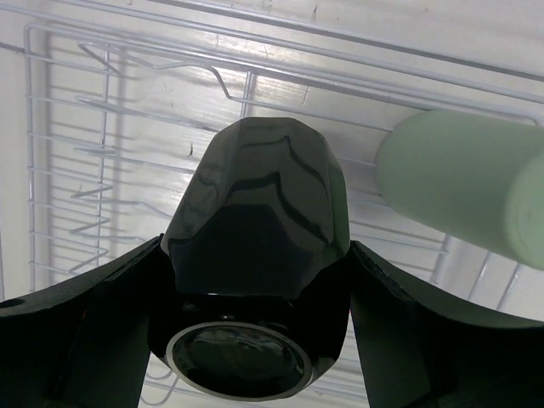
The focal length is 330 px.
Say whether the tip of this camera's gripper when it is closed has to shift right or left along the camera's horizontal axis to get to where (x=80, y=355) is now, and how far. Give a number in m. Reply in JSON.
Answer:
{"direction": "left", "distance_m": 0.040}

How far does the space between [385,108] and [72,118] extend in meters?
0.263

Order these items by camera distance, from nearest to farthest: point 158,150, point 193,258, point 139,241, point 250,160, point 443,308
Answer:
point 443,308 → point 193,258 → point 250,160 → point 158,150 → point 139,241

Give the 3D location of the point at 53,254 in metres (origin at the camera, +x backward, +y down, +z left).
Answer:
(-0.328, 0.048, 0.216)

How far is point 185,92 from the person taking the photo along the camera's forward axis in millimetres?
271

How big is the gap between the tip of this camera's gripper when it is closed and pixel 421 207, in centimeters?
12.2

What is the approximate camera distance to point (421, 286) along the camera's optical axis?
0.303 feet

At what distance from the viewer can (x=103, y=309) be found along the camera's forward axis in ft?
0.295

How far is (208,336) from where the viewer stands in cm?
10.3

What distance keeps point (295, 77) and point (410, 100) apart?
9.2cm

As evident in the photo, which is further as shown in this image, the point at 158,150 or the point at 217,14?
the point at 158,150

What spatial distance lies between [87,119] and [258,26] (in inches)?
6.46

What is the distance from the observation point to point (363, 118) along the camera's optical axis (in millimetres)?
267

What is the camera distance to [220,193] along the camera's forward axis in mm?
119

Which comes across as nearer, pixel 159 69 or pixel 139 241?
pixel 159 69

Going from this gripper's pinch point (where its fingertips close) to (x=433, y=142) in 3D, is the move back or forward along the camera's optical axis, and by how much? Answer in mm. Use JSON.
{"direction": "forward", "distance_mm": 48}

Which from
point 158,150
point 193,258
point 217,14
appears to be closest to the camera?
point 193,258

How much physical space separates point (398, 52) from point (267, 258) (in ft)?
0.729

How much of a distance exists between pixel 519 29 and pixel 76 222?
0.402m

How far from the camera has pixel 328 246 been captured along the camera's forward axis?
113mm

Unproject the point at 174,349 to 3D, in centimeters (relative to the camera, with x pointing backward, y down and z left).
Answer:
(-10.7, 4.6, 3.1)

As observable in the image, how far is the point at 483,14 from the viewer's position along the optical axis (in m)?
0.238

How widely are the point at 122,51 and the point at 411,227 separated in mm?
283

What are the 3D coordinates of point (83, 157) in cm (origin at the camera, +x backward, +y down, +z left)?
(-29.5, -4.3, 16.7)

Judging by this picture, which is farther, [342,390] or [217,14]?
[342,390]

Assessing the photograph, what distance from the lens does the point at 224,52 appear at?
0.259 m

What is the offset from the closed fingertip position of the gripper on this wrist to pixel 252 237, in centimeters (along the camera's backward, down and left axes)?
(4.4, -0.8, 0.0)
